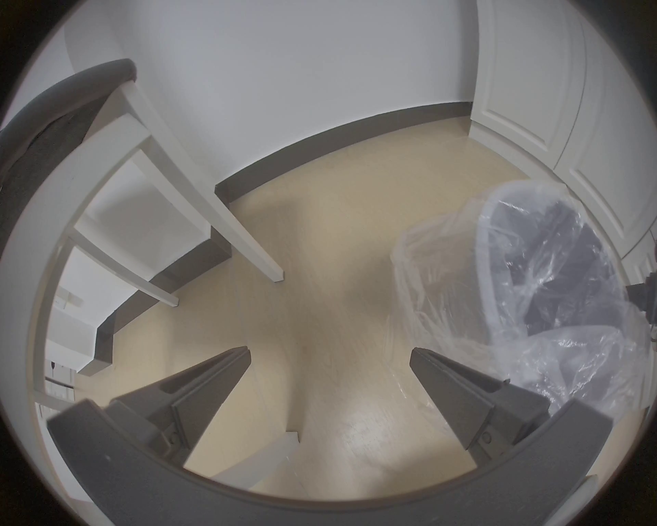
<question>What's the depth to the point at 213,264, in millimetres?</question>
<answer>463 mm</answer>
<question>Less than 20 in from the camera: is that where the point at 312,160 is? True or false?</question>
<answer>False</answer>
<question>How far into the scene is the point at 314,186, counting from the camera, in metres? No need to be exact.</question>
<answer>0.54 m</answer>
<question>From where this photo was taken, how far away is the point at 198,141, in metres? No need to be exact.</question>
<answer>0.40 m</answer>
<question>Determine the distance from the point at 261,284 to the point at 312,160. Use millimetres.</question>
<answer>516 mm</answer>
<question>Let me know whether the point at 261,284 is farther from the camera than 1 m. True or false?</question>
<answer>False</answer>
